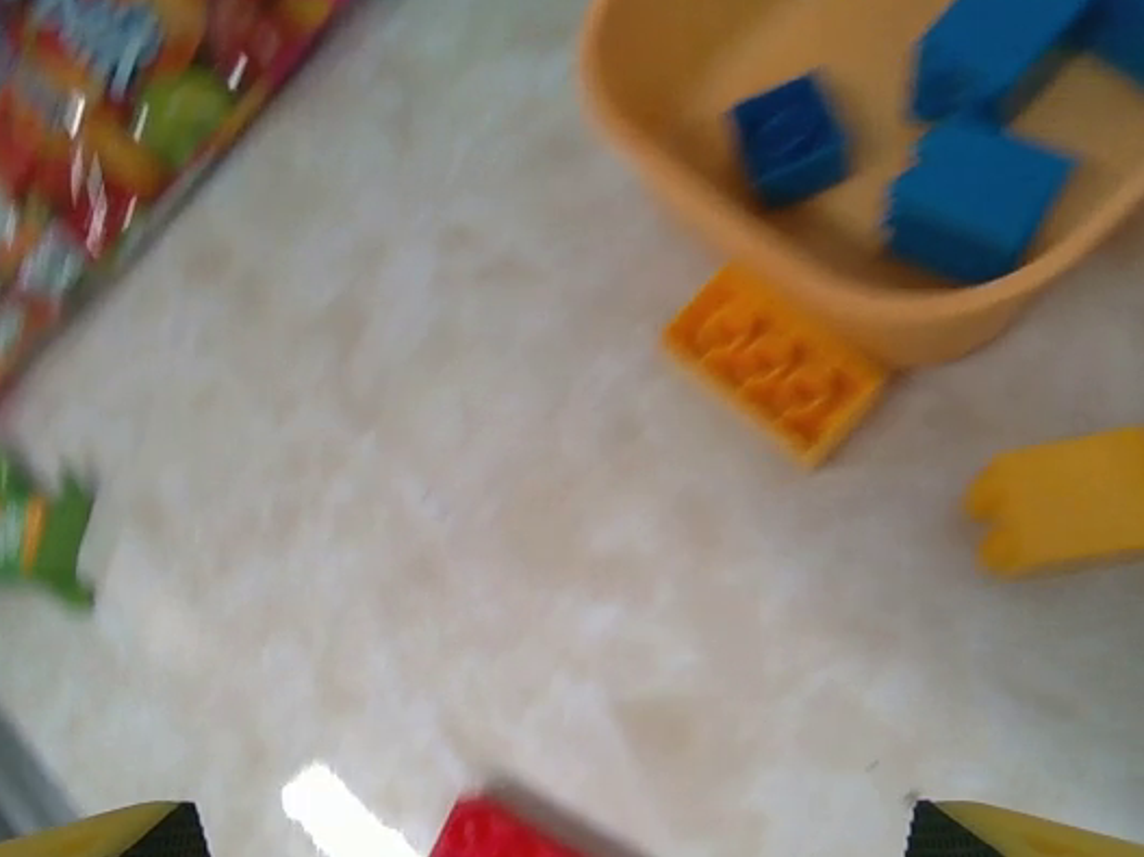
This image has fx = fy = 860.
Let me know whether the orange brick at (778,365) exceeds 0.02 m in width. Yes.
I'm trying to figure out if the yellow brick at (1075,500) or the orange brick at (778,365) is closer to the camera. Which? The yellow brick.
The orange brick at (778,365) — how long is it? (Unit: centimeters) About 6.5 cm.
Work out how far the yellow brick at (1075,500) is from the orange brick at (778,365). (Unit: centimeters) About 9.1 cm.
